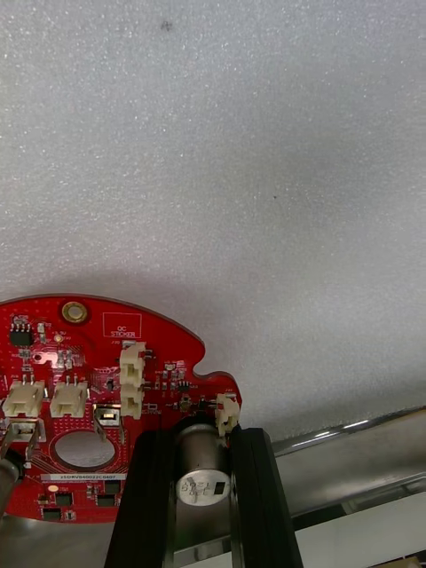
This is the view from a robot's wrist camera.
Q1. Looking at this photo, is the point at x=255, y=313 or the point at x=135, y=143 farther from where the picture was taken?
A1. The point at x=255, y=313.

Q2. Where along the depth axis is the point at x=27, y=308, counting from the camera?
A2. Approximately 93 mm.

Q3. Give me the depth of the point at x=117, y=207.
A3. Approximately 99 mm.

